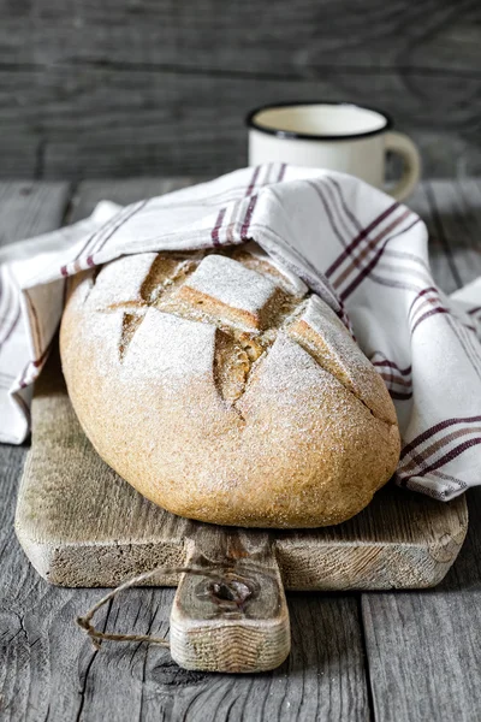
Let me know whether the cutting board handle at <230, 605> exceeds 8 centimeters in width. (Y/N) N.
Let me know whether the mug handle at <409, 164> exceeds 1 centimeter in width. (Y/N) Y.
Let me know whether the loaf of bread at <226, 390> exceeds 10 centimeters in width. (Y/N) Y.
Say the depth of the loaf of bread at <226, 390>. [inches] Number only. 28
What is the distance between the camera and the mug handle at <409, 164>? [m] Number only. 1.06
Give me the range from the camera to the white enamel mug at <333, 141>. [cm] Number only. 98
